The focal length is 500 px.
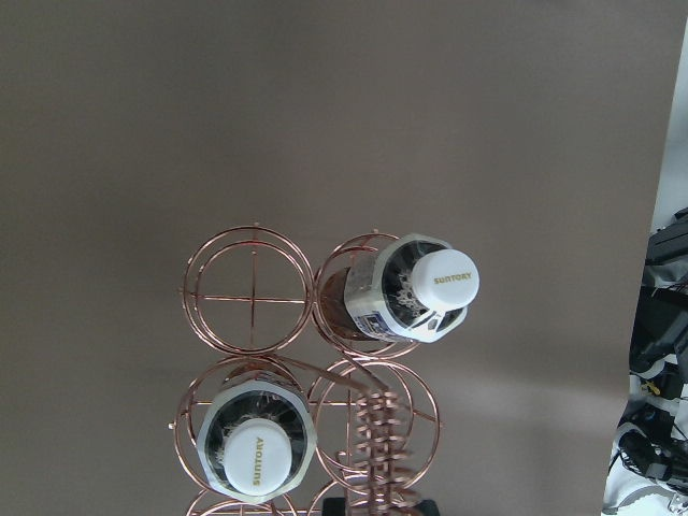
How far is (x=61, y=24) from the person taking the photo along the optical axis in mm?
554

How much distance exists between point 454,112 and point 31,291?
51.5 centimetres

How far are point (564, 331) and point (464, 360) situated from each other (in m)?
0.13

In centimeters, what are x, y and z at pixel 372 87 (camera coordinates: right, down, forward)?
(3.3, -20.6, 59.4)

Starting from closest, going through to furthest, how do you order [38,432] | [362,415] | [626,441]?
[362,415] < [38,432] < [626,441]

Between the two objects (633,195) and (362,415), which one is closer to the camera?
(362,415)

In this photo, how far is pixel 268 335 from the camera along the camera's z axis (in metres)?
0.55

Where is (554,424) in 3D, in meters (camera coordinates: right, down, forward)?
(0.246, 0.191, 0.586)

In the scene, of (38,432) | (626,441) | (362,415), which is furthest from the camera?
(626,441)

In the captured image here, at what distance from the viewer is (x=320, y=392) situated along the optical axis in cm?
55.3

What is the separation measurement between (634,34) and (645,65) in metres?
0.04

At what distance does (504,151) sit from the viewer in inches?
23.98

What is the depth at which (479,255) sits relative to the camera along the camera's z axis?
23.35 inches

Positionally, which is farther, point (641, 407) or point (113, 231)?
point (641, 407)

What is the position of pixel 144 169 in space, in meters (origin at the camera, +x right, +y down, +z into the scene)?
(-0.221, -0.101, 0.552)

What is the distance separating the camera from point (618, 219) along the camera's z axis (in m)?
0.62

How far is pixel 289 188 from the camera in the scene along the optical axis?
1.873ft

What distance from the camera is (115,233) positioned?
0.54m

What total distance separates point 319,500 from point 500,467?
8.23 inches

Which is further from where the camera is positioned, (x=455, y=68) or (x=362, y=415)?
(x=455, y=68)

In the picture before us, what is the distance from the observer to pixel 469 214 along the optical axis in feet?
1.96

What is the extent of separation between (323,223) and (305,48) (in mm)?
208

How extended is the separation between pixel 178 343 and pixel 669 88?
2.249 ft
